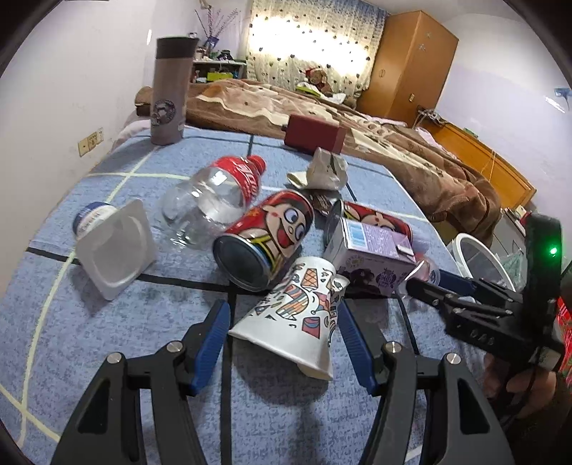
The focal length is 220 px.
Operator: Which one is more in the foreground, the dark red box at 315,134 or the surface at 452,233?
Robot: The dark red box at 315,134
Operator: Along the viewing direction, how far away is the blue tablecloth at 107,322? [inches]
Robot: Approx. 4.5 in
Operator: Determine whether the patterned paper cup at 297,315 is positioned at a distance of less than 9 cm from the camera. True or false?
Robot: False
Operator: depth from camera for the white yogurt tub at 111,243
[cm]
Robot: Approx. 11.6 cm
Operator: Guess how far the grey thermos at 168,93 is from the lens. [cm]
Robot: Approx. 25.3 cm
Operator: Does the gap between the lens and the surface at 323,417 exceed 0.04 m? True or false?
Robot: True
